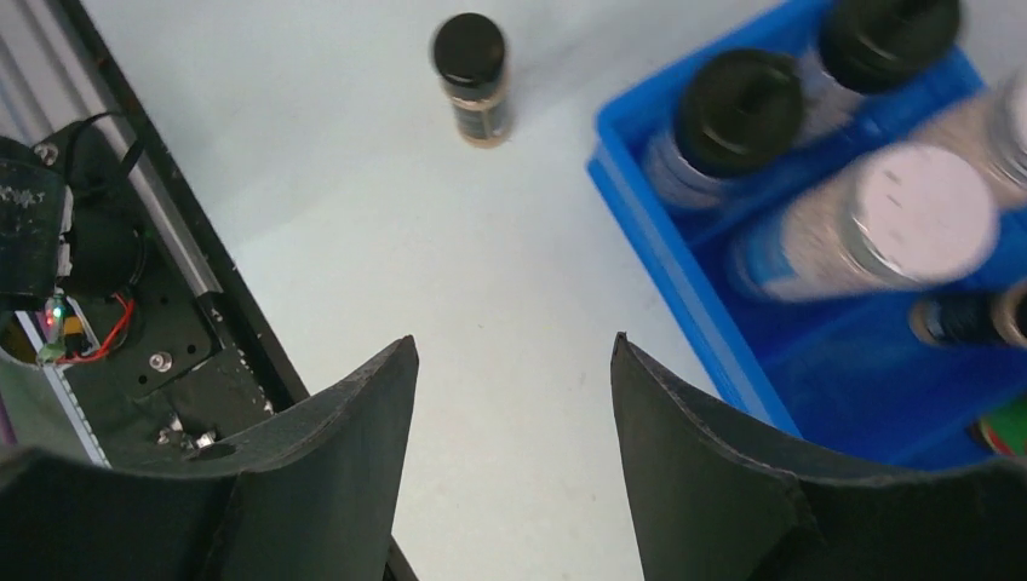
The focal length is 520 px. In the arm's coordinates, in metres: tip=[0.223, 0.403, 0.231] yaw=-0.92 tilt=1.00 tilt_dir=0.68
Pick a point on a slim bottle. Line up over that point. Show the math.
Slim bottle: pixel (729, 130)
Spot straight below the gripper: (527, 346)
Offset right in the image ≈ 0.101 m
Offset up in the image ≈ 0.106 m
Image right, in the arm's axes = (cos(yaw), sin(yaw)) = (cos(-0.92), sin(-0.92)) = (0.606, -0.796)
Image up, in the arm's axes = (-sin(yaw), cos(yaw)) = (0.796, 0.606)
Move = offset right * image right + offset up * image up = 0.101 * (0.606, -0.796) + 0.106 * (0.796, 0.606) = (0.146, -0.016) m
Goal = tip + move = (0.223, 0.403) + (0.146, -0.016) = (0.369, 0.387) m
Distance to move = sqrt(0.146^2 + (-0.016)^2) = 0.147 m
Lined up to begin with (within 0.02 m)? 0.147 >= 0.02, so no
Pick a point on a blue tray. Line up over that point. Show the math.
Blue tray: pixel (821, 366)
Spot straight below the gripper: (527, 346)
Offset right in the image ≈ 0.201 m
Offset up in the image ≈ -0.012 m
Image right, in the arm's axes = (cos(yaw), sin(yaw)) = (cos(-0.92), sin(-0.92)) = (0.606, -0.796)
Image up, in the arm's axes = (-sin(yaw), cos(yaw)) = (0.796, 0.606)
Move = offset right * image right + offset up * image up = 0.201 * (0.606, -0.796) + (-0.012) * (0.796, 0.606) = (0.112, -0.167) m
Goal = tip + move = (0.223, 0.403) + (0.112, -0.167) = (0.335, 0.236) m
Distance to move = sqrt(0.112^2 + (-0.167)^2) = 0.201 m
Lined up to begin with (within 0.02 m)? 0.201 >= 0.02, so no
